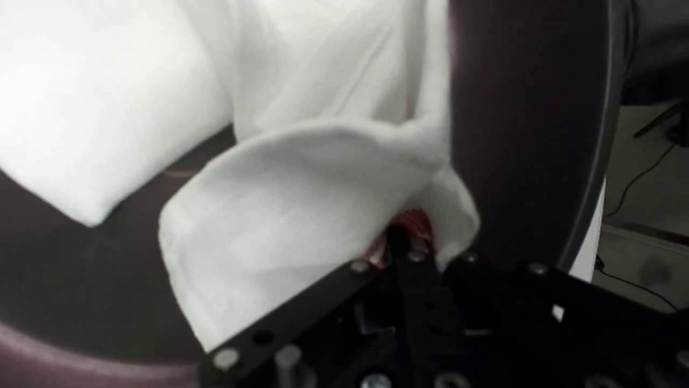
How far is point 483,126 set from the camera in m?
0.166

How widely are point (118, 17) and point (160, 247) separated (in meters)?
0.089

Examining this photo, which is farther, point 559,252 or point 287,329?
point 559,252

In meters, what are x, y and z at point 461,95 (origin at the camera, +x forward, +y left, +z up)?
(0.171, -0.051, 0.042)

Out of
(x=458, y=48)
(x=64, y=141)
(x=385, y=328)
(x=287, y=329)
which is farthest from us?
(x=458, y=48)

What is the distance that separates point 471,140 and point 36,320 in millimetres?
191

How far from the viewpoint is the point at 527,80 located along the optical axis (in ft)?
0.500

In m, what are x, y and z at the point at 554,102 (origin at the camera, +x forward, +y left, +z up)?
(0.145, -0.077, 0.034)

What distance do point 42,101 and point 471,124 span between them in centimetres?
16.5

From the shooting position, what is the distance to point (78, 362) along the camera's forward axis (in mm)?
160

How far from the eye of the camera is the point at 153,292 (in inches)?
6.51

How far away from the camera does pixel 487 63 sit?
6.37 inches

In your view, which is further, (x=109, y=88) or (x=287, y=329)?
(x=109, y=88)

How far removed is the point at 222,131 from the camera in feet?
0.548

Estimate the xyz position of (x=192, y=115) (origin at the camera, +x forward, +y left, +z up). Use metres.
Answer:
(0.158, 0.060, 0.031)

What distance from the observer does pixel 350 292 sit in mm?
110

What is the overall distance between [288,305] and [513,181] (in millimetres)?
103

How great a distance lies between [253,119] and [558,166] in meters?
0.118

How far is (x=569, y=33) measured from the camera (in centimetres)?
13.9

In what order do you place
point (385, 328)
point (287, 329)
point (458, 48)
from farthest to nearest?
point (458, 48) → point (385, 328) → point (287, 329)

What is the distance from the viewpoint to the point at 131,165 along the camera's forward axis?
0.153 m

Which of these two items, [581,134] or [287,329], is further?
[581,134]

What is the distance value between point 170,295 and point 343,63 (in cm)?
12.0
